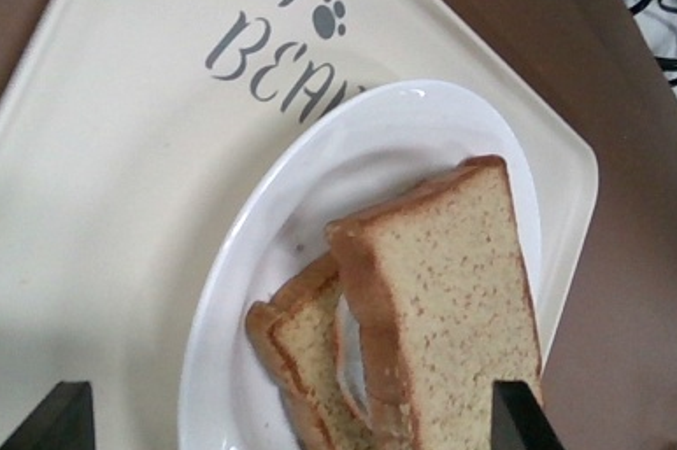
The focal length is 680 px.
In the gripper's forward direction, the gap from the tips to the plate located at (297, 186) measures 104 millimeters.
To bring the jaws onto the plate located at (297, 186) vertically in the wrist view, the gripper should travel 35 millimeters up.
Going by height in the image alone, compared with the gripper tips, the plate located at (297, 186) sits higher.
